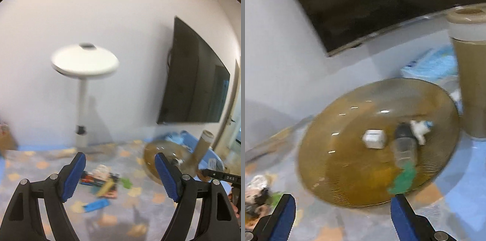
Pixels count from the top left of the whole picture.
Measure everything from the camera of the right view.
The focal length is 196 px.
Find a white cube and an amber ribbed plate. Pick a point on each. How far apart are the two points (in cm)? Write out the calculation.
White cube: at (373, 139), depth: about 34.6 cm
Amber ribbed plate: at (339, 152), depth: about 38.0 cm
Offset across the image: about 6.5 cm
Depth offset = 38.0 - 34.6 = 3.4 cm
Total distance = sqrt(offset across the image^2 + depth offset^2) = sqrt(6.5^2 + 3.4^2) = 7.3 cm
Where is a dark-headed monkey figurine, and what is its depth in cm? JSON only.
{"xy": [258, 196], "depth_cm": 37.1}
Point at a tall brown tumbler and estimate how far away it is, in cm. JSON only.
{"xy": [478, 82], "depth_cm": 19.8}
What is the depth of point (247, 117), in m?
0.509
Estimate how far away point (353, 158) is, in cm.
36.6
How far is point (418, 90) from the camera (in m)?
0.320
